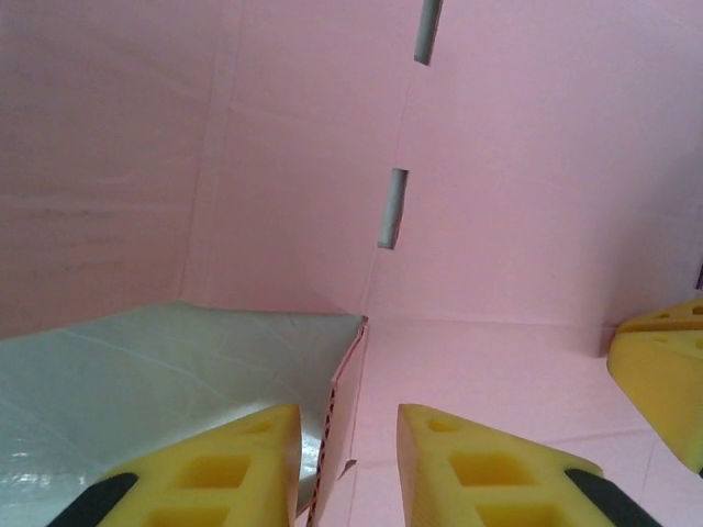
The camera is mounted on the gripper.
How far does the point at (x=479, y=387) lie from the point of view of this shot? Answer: ~0.132 m
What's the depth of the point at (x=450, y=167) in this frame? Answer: ~0.114 m
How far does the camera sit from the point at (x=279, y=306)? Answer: ~0.101 m
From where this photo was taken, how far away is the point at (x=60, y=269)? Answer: ~0.081 m
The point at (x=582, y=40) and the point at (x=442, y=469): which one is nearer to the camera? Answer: the point at (x=442, y=469)
